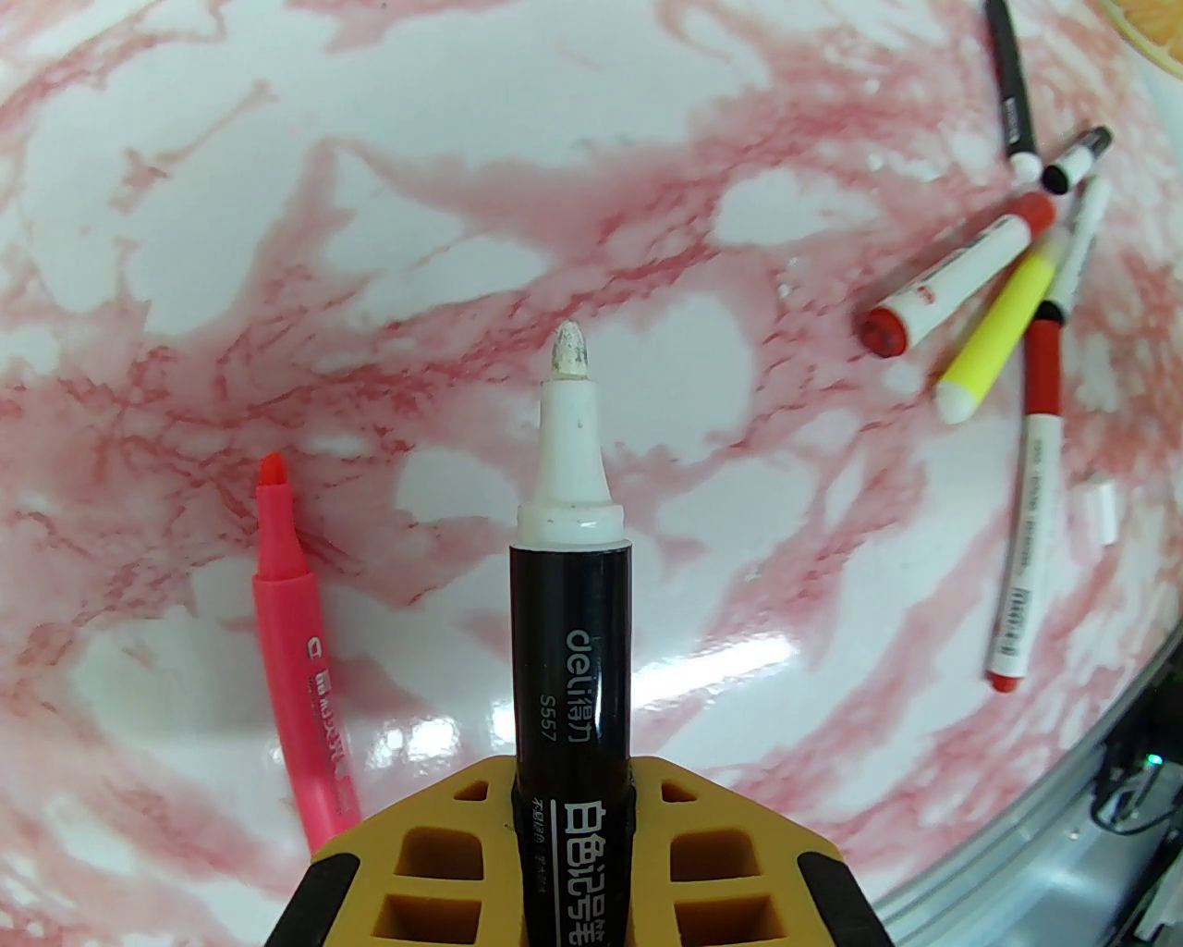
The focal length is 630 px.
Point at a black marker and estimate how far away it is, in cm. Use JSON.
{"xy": [573, 554], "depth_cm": 6.9}
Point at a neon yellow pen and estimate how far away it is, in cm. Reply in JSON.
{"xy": [975, 370], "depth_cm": 16.8}
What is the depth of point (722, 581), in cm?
15.8
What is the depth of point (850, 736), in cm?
17.4
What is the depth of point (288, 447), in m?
0.13
